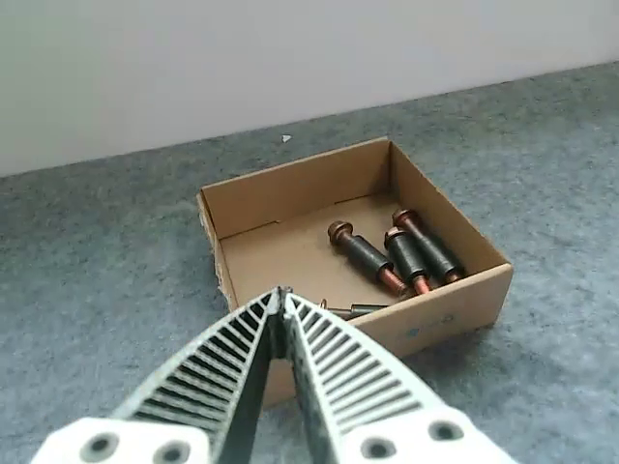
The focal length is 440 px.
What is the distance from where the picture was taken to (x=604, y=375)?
238mm

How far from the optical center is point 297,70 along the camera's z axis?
44.4 cm

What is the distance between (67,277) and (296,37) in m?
0.296

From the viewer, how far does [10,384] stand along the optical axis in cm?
27.6

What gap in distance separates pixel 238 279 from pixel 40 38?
283mm

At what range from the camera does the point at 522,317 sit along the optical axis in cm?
27.1

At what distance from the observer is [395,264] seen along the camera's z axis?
0.304 metres

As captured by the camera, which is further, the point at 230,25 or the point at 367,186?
the point at 230,25

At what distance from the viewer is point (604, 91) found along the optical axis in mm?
454

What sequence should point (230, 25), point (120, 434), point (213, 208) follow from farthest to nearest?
point (230, 25)
point (213, 208)
point (120, 434)

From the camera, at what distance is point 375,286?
299mm

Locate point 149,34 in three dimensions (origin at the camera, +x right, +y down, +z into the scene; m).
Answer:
(-0.145, -0.179, 0.397)

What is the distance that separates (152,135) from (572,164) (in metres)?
0.402

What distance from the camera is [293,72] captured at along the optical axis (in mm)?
444

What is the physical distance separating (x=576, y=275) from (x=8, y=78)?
49.5cm

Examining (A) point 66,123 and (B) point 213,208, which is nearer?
(B) point 213,208

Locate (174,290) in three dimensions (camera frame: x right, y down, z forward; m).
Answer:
(-0.099, 0.043, 0.320)

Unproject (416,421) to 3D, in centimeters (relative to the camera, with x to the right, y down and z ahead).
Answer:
(1.9, 3.3, 7.6)

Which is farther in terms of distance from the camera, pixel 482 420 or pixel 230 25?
pixel 230 25

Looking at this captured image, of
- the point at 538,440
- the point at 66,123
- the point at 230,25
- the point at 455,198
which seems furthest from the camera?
the point at 66,123

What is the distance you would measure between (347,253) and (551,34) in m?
0.361

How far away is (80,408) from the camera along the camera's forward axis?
0.259m

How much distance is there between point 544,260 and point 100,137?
42.4 centimetres
